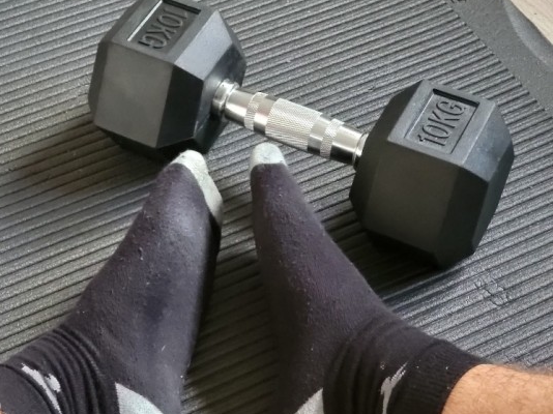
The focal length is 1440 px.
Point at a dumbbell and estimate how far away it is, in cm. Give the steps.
Pixel: (390, 161)
Endpoints: (98, 50), (499, 196)
Apparent size = √((499 − 98)² + (196 − 50)²) = 427 px
Actual size ≈ 26.4 cm
Distance = focal length × actual size ÷ apparent size = 1440 × 26.4 ÷ 427 = 89.0 cm
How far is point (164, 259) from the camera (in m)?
0.862
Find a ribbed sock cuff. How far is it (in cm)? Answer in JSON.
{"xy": [423, 411], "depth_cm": 76.1}
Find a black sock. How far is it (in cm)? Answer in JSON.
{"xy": [118, 348], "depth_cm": 82.0}
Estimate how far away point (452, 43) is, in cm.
103.0
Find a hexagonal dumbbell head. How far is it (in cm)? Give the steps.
Pixel: (433, 172)
Endpoints: (410, 246), (458, 91)
Apparent size = √((458 − 410)² + (246 − 91)²) = 162 px
Actual size ≈ 9.7 cm
Distance = focal length × actual size ÷ apparent size = 1440 × 9.7 ÷ 162 = 86.2 cm
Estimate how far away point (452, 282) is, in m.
0.902
